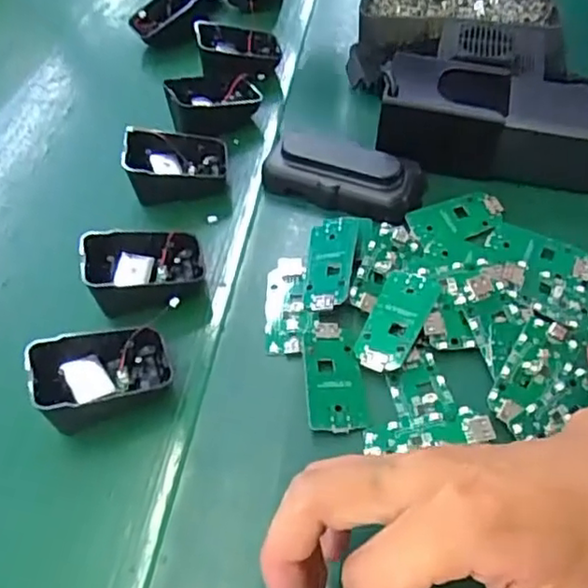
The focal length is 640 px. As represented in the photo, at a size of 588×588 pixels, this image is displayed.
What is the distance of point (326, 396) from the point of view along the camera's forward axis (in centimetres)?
34.1

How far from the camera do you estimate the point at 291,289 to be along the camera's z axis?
387mm

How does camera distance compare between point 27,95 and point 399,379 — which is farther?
point 27,95

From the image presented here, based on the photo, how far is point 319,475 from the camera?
9.11 inches

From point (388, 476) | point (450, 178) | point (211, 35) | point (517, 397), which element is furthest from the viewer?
point (211, 35)

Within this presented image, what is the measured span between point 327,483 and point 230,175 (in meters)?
0.300

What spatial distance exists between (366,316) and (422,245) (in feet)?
0.220

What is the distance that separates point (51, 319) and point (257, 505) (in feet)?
0.798

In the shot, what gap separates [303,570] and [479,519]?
6.4 centimetres

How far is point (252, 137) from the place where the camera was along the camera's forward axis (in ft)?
1.655

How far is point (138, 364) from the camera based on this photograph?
369mm

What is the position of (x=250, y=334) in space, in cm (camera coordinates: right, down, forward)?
(-2.5, 2.3, 37.2)

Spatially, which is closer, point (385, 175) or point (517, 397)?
point (517, 397)

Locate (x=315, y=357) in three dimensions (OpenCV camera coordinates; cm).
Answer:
(1.2, 3.5, 35.5)

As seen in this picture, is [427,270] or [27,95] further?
[27,95]

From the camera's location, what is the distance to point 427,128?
421 millimetres

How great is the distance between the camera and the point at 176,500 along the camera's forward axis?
0.321 metres

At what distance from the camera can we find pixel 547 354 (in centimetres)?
34.3

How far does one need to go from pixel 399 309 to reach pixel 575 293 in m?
0.108

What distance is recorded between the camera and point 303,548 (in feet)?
0.740

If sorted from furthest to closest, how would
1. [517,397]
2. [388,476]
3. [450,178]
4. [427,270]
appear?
1. [450,178]
2. [427,270]
3. [517,397]
4. [388,476]

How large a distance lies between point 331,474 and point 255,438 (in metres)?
0.115

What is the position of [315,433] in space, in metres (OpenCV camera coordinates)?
(0.012, 0.071, 0.332)
